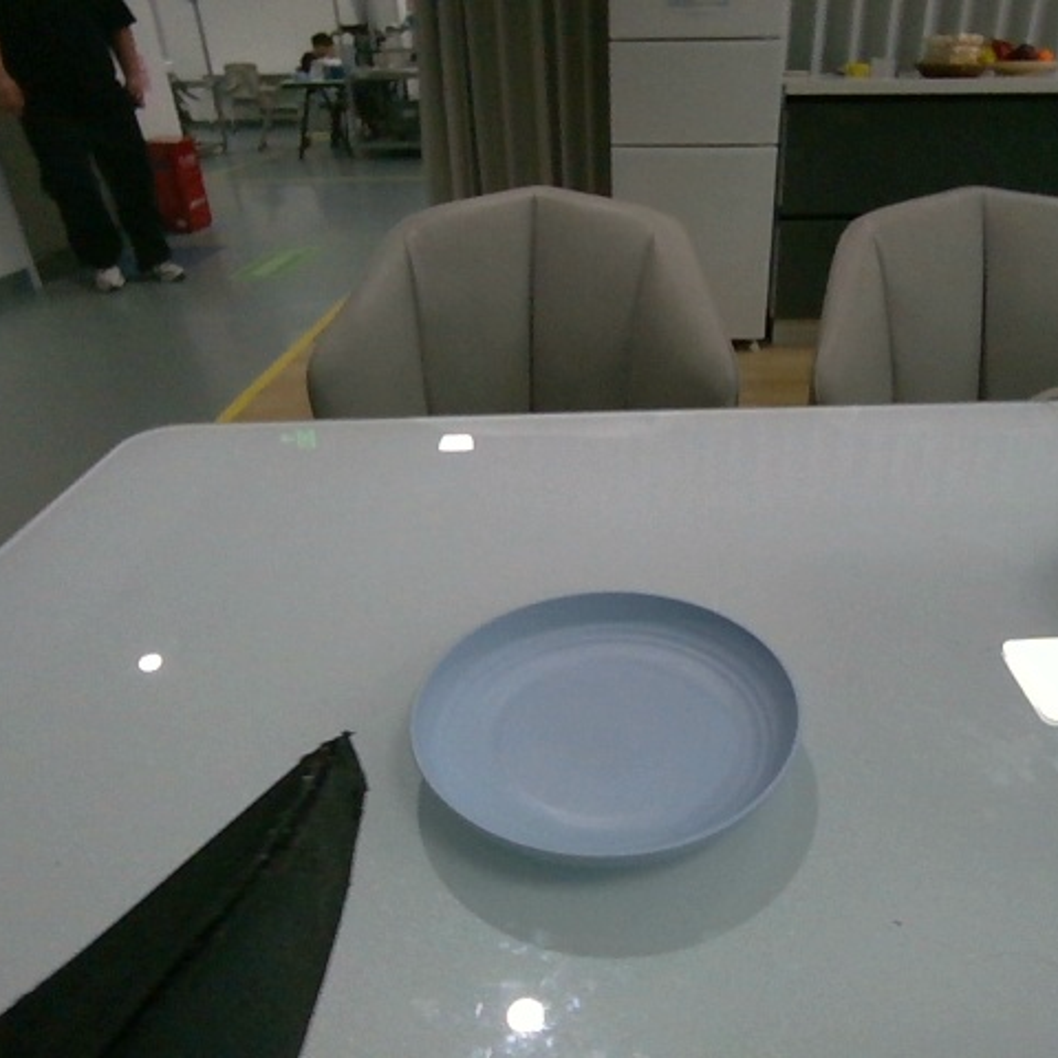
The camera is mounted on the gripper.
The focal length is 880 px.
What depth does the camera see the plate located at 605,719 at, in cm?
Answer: 47.2cm, roughly.
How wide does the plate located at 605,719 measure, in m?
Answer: I'd put it at 0.193m.
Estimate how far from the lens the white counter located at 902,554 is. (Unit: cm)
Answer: Its depth is about 62.2cm.
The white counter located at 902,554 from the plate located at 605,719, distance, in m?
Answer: I'd say 0.271m.
